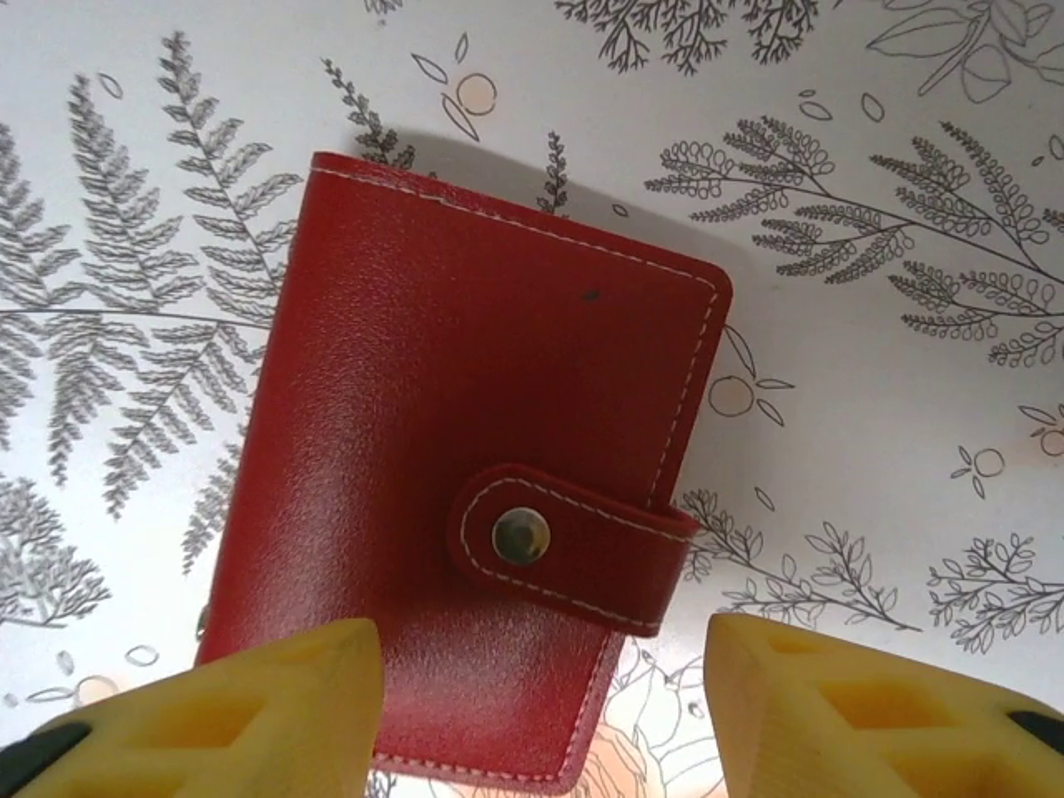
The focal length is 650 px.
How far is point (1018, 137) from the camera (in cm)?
11.7
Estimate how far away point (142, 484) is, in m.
0.129
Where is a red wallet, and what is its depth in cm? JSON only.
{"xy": [486, 369], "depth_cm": 10.8}
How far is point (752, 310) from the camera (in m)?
0.122
